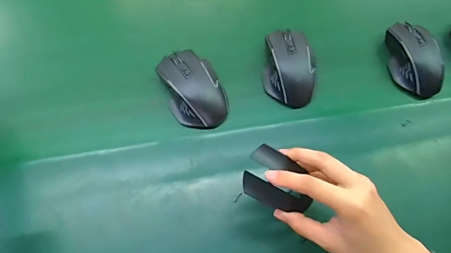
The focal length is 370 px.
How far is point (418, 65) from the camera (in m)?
0.52
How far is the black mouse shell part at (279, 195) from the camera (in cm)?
35.5
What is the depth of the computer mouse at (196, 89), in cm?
48.8
